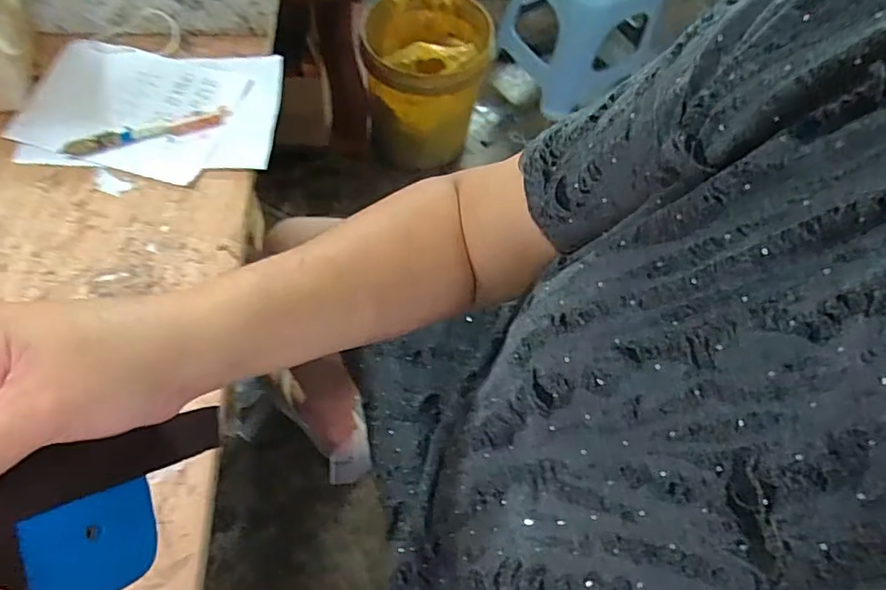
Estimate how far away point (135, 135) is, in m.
0.473
